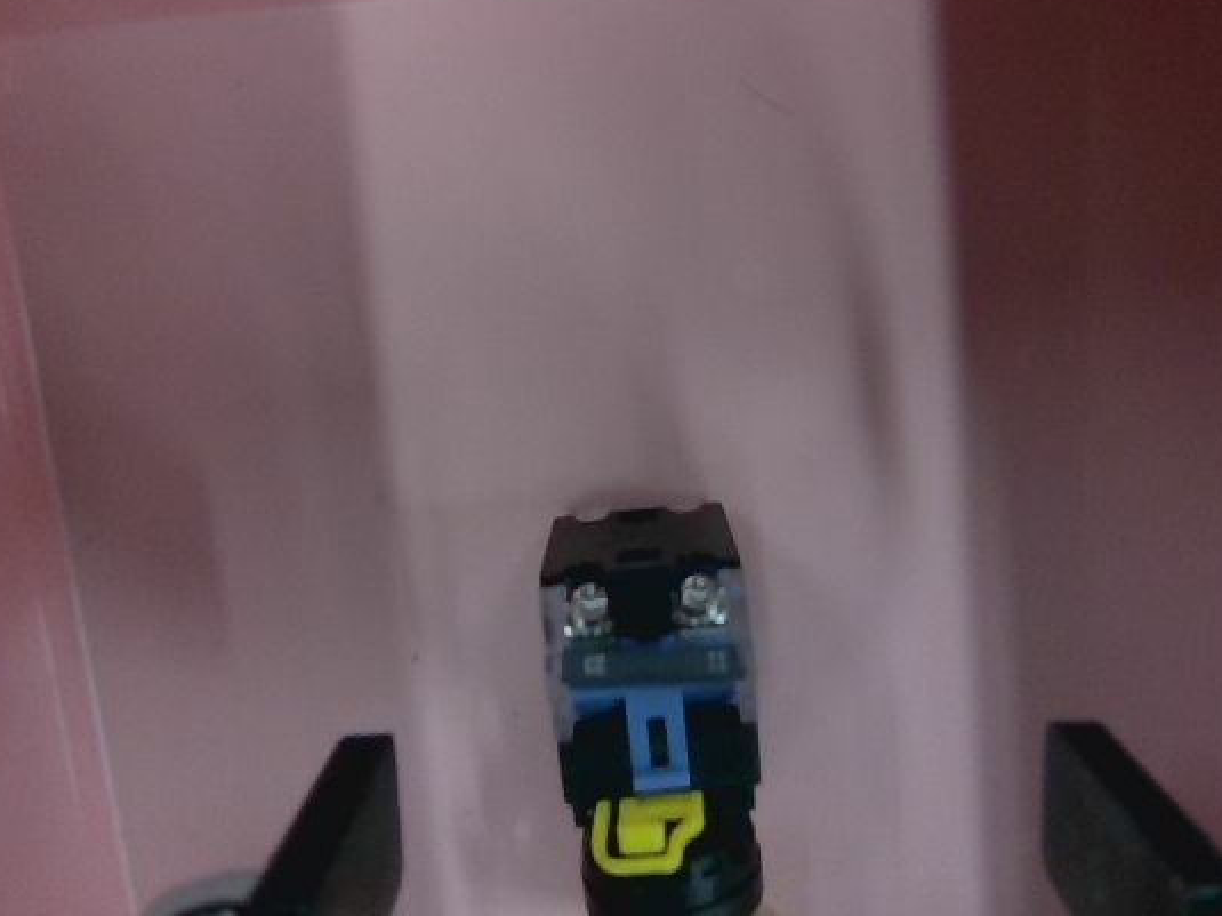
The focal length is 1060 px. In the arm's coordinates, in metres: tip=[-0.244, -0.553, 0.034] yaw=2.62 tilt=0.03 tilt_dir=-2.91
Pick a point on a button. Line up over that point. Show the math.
Button: pixel (642, 700)
Going straight down, the gripper lands at: (714, 753)
Gap right in the image: about -0.011 m
Gap up in the image: about 0.011 m
Image right, in the arm's axes = (cos(yaw), sin(yaw)) = (cos(2.62), sin(2.62)) = (-0.867, 0.498)
Image up, in the arm's axes = (-sin(yaw), cos(yaw)) = (-0.498, -0.867)
Move = gap right * image right + gap up * image up = -0.011 * (-0.867, 0.498) + 0.011 * (-0.498, -0.867) = (0.004, -0.015) m
New position = tip + move = (-0.244, -0.553) + (0.004, -0.015) = (-0.240, -0.568) m
Length of the move = sqrt(0.004^2 + (-0.015)^2) = 0.016 m
Lined up to begin with (within 0.02 m)? 0.016 < 0.02, so yes
